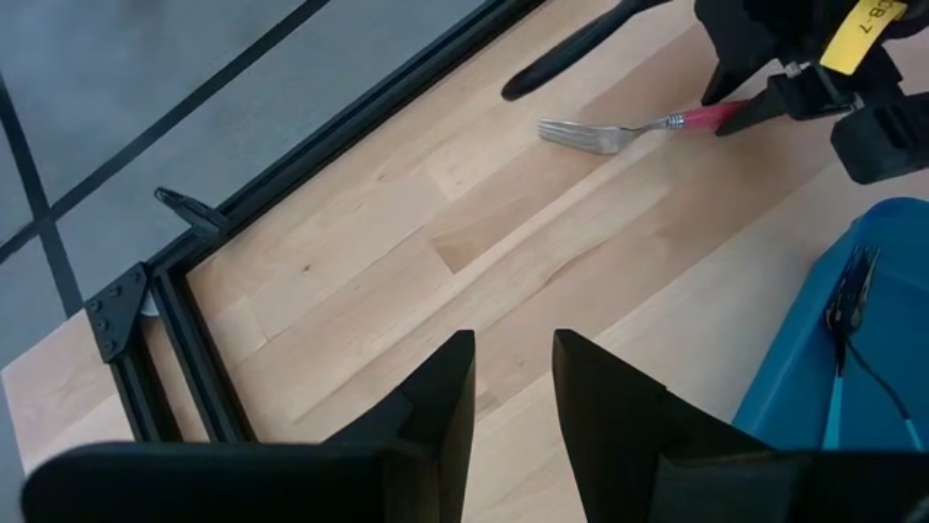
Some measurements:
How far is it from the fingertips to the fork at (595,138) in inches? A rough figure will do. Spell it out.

eleven inches

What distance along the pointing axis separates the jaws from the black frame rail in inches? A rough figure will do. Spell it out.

ten inches

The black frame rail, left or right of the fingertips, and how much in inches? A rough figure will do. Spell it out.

ten inches left

